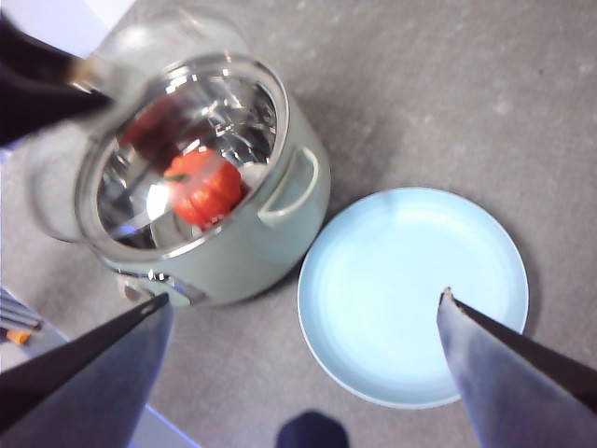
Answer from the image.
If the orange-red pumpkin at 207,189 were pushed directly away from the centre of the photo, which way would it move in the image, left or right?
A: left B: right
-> A
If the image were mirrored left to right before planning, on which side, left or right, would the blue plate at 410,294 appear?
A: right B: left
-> B
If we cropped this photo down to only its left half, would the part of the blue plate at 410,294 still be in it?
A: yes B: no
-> B
